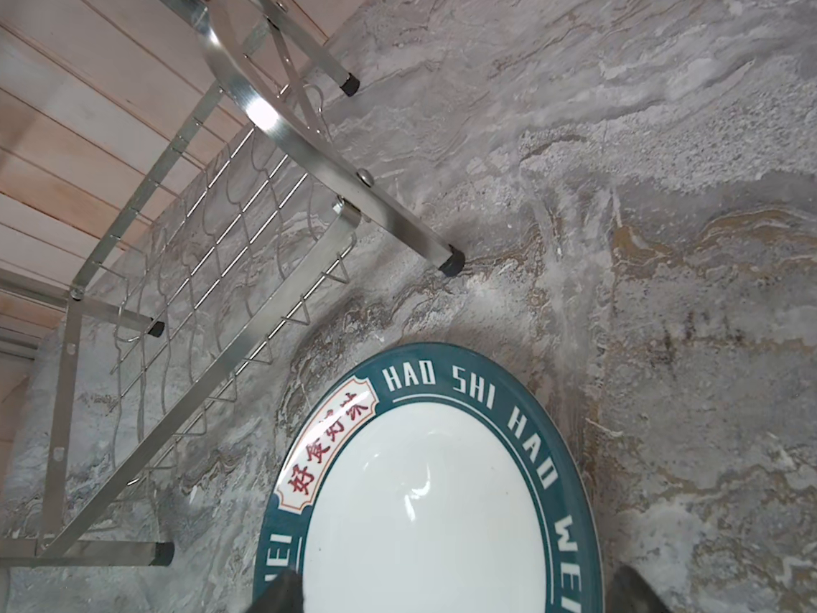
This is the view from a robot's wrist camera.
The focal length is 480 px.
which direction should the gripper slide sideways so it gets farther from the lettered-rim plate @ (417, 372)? right
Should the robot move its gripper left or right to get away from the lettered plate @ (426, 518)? right
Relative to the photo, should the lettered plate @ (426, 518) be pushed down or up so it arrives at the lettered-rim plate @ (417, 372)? up
